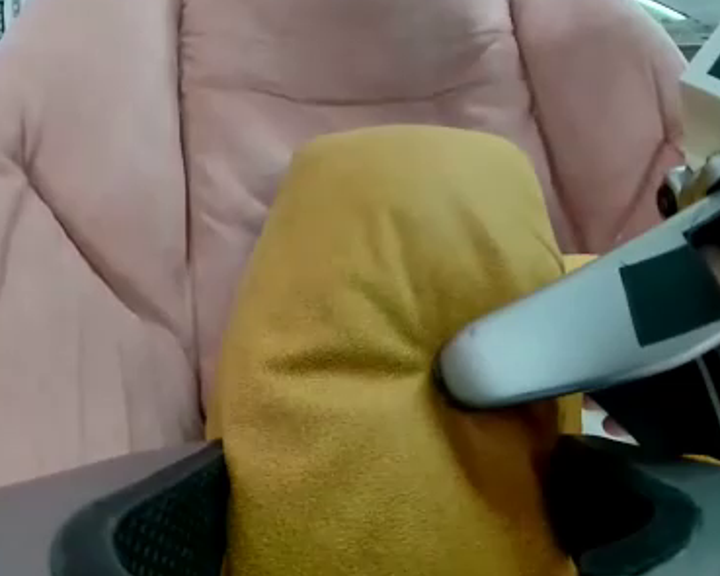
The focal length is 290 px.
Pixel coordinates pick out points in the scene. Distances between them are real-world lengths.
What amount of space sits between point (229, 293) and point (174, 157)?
0.365ft

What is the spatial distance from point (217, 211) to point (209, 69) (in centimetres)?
12.8

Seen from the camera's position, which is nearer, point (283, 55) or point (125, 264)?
point (125, 264)

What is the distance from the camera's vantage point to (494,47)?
0.230m

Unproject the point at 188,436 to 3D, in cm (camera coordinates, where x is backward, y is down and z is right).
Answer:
(-15.5, 8.8, -10.5)

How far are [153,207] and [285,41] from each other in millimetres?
171

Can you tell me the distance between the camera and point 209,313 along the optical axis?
19.9 cm

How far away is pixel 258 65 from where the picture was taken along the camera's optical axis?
210 mm

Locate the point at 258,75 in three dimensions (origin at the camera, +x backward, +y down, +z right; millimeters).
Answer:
(-212, -176, -88)

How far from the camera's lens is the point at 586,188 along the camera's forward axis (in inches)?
8.80

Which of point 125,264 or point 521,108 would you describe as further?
point 521,108

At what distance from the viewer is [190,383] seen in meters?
0.177

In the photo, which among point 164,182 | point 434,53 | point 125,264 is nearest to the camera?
point 125,264

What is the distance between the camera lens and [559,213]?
24.0 cm

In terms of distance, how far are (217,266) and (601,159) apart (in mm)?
342

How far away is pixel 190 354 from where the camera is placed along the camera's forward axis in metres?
0.187

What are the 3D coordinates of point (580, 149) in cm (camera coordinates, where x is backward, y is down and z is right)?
(-22.0, -13.6, 20.7)

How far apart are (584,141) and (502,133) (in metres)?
0.082

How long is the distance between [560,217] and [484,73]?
0.161m

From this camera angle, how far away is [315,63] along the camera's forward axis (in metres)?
0.217

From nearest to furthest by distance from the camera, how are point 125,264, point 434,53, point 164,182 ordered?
point 125,264
point 164,182
point 434,53

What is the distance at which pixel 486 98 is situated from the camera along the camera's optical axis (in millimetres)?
239

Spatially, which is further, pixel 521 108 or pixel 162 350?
pixel 521 108
